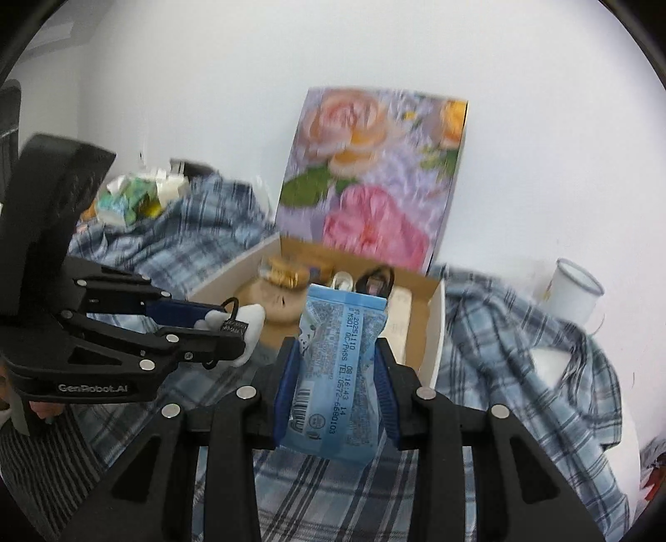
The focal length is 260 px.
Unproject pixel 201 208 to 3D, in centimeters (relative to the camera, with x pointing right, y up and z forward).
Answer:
(-25.0, 13.3, 42.9)

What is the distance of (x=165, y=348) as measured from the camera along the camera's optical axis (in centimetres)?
9.8

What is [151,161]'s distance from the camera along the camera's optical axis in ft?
2.471

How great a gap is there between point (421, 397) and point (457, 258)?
0.449 meters

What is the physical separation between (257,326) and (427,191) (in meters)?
0.313

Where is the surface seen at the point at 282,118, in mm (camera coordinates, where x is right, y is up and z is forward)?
(-112, 352, 478)

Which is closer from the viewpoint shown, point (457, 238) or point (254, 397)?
point (254, 397)

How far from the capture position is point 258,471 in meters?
0.137

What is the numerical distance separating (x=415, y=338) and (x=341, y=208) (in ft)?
0.807

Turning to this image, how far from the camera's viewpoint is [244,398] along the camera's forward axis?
2.76 inches

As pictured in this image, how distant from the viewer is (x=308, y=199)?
0.442 m

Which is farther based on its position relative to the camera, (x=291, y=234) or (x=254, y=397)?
(x=291, y=234)

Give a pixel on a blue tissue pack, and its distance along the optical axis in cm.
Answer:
(337, 367), 8.9 cm

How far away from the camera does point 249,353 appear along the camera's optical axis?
0.153 meters

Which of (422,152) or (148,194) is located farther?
(148,194)

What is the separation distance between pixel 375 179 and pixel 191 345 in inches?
14.00

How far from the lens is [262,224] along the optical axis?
0.434m

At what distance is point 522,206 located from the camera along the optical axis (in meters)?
0.356
